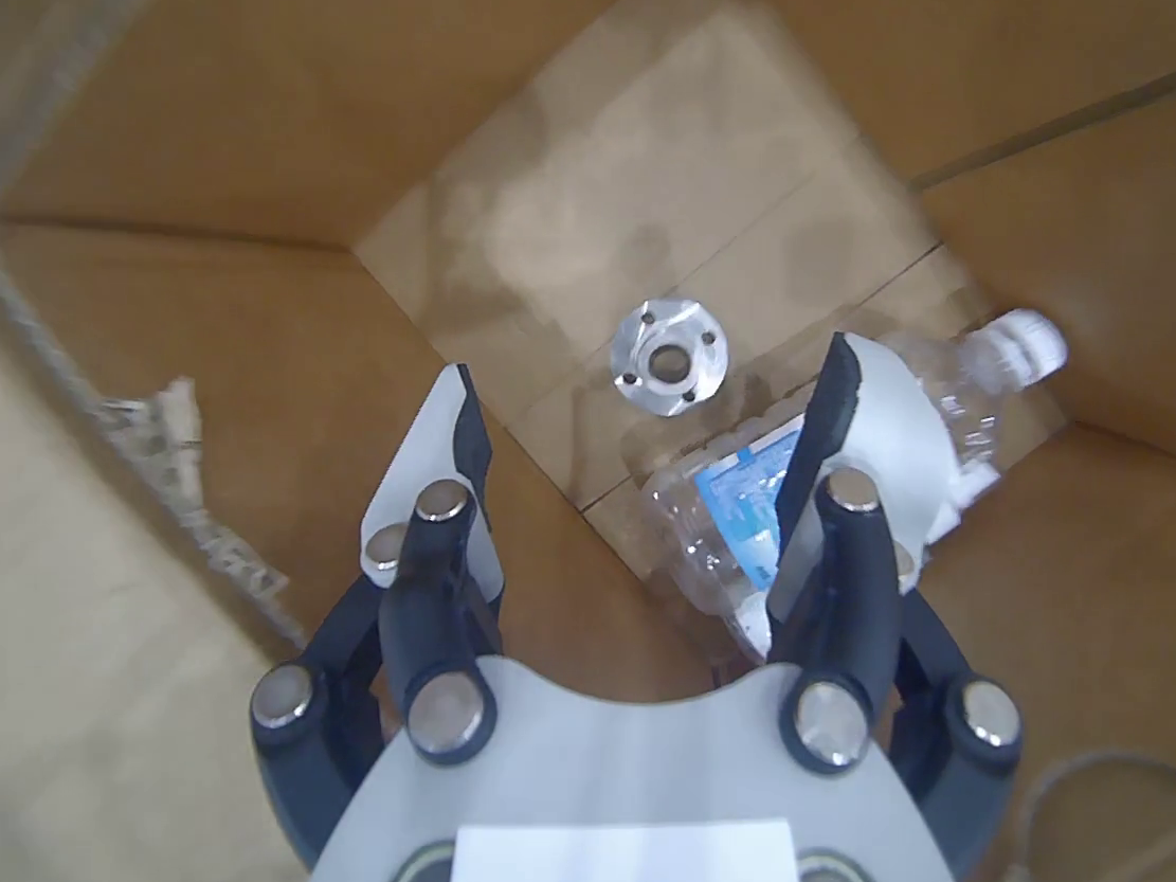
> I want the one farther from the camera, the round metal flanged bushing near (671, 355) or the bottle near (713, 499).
The round metal flanged bushing.
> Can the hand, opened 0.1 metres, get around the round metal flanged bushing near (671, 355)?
Yes.
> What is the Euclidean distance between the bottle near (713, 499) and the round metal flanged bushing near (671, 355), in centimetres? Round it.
Around 7 centimetres.
